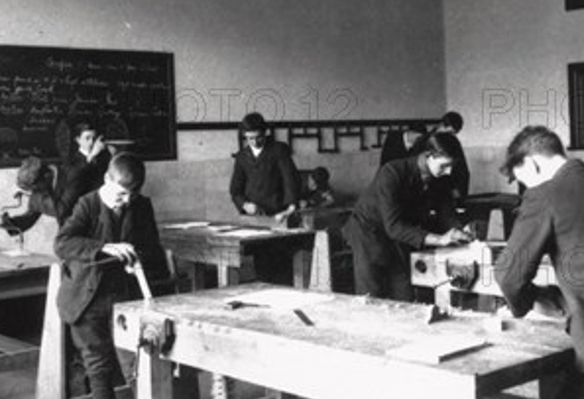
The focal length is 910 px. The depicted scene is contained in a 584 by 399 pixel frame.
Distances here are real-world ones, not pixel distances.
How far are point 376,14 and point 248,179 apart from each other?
3.51 meters

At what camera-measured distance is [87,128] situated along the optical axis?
272 inches

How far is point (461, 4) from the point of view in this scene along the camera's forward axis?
11.0m

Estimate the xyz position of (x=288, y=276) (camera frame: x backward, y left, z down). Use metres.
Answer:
(-6.51, 0.03, 0.55)

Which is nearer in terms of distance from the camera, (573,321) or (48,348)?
(573,321)

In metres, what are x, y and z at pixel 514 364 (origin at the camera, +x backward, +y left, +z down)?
(-2.68, -0.65, 0.48)

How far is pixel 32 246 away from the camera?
758cm

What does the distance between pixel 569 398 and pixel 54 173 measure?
4.67 meters

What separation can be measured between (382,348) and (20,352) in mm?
3055

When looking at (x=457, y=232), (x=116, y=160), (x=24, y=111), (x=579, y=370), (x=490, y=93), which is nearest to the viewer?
(x=579, y=370)

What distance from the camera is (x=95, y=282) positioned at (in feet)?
13.7

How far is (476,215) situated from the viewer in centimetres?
954

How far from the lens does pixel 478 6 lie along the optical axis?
10.8 metres

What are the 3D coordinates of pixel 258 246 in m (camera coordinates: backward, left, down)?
(-6.04, 0.22, 0.31)

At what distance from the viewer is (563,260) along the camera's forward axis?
292cm

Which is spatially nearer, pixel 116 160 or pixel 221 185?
pixel 116 160

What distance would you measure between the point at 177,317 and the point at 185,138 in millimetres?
5179

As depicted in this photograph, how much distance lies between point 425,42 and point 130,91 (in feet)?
13.9

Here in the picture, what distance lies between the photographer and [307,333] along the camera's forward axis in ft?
10.5

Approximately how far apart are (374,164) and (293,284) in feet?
13.5

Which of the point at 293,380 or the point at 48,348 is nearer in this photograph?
the point at 293,380

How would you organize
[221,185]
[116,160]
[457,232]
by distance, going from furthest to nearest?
1. [221,185]
2. [457,232]
3. [116,160]

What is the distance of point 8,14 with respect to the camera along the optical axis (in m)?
7.43
